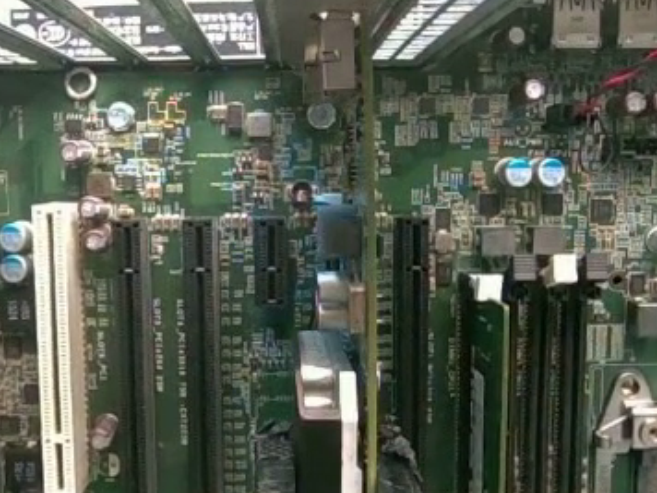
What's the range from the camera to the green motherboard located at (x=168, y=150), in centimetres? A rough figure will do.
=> 21 centimetres
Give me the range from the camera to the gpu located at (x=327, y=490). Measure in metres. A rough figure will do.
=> 0.13 metres
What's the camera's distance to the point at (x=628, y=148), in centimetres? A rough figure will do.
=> 21 centimetres
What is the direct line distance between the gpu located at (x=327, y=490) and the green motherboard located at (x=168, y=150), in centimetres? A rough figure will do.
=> 12 centimetres
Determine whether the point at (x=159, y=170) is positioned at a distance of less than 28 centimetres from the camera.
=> yes
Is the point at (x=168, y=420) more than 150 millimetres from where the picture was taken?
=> yes
